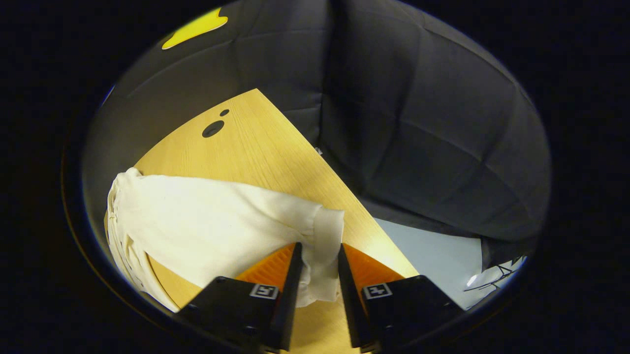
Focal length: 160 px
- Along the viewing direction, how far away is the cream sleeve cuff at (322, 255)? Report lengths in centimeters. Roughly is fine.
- 13 cm
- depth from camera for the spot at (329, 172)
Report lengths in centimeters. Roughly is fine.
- 20 cm
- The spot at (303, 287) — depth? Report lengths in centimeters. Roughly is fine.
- 12 cm
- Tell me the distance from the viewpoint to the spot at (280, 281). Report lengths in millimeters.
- 75 mm
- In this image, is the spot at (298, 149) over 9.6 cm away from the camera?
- yes
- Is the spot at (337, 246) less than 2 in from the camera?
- no
